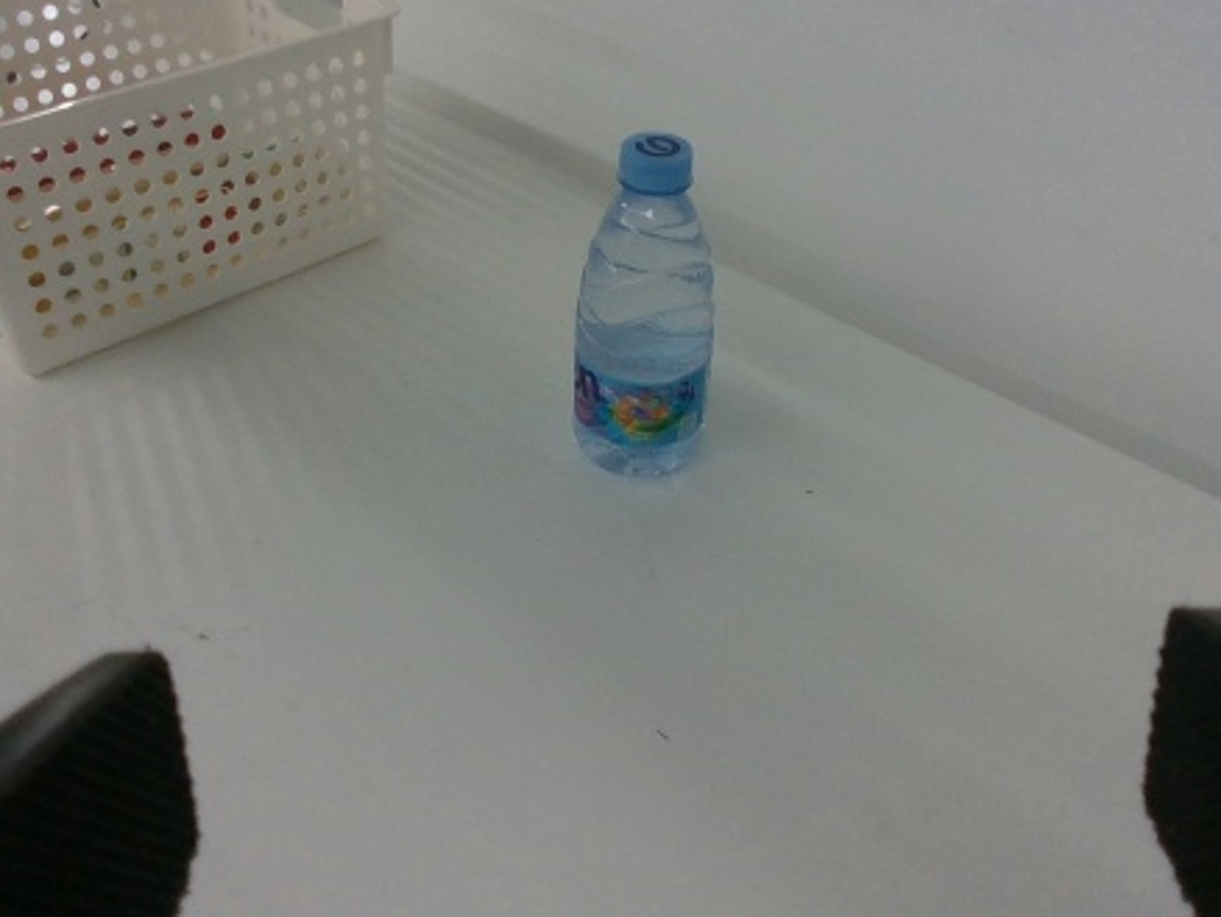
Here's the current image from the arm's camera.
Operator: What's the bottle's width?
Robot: 6.2 centimetres.
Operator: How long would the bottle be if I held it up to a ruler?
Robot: 16.6 centimetres.
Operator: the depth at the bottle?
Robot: 56.2 centimetres.
